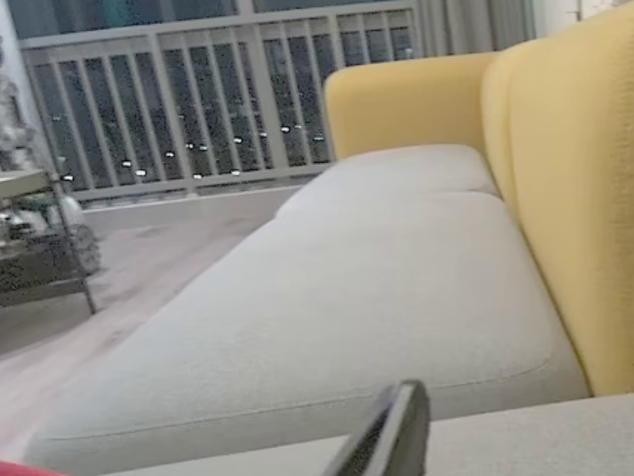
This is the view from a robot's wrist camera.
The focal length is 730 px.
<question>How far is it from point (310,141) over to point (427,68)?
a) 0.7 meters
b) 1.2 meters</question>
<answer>b</answer>
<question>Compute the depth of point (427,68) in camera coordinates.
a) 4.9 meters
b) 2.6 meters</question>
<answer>b</answer>
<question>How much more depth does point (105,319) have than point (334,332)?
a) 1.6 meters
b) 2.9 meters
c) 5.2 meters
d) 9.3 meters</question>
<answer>a</answer>
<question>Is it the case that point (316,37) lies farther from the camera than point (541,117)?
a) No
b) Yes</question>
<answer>b</answer>
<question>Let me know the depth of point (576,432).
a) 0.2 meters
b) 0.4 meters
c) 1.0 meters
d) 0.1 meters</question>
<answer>b</answer>
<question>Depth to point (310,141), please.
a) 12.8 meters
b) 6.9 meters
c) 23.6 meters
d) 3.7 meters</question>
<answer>d</answer>
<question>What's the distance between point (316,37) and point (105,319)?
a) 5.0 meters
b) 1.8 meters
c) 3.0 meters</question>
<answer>b</answer>
